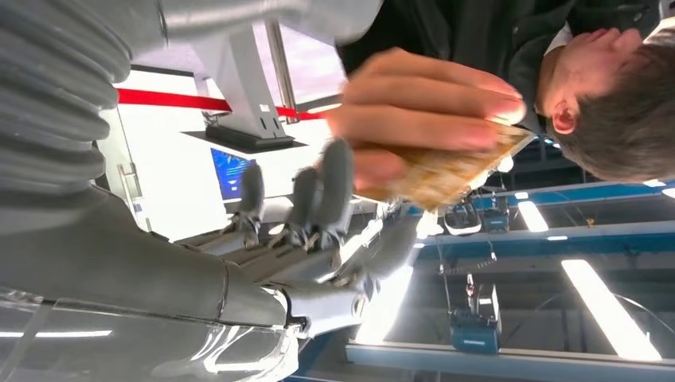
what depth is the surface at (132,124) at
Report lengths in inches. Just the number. 100
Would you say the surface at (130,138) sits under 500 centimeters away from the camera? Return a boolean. True
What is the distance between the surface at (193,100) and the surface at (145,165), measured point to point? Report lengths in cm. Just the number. 175
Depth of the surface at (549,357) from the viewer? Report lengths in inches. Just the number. 74
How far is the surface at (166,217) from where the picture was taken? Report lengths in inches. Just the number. 107
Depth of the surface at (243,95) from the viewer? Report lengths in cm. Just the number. 120
